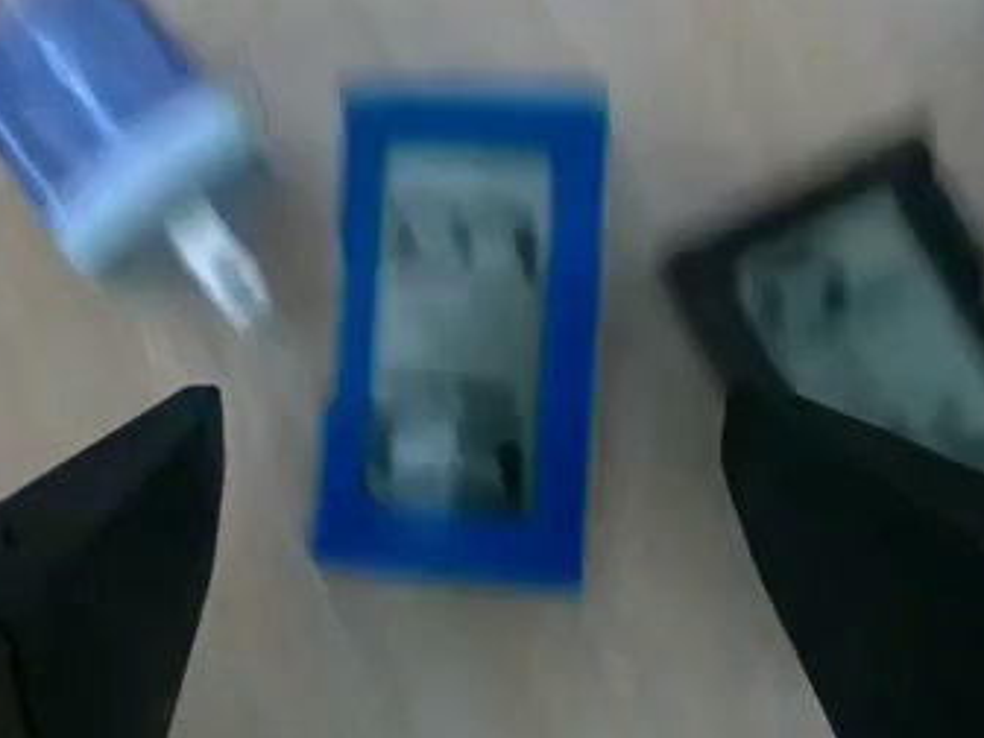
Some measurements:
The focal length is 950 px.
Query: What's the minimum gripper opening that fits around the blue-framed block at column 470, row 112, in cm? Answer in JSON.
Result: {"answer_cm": 3.7}
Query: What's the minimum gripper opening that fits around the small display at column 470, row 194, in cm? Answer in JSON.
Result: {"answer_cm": 2.4}
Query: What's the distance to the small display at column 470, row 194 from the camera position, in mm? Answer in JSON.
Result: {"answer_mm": 141}
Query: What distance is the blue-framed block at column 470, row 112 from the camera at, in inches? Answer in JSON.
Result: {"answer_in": 5.6}
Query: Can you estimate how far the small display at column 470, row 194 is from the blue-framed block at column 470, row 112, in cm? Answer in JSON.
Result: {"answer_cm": 1.2}
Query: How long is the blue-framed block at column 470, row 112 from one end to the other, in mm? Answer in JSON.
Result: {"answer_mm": 71}
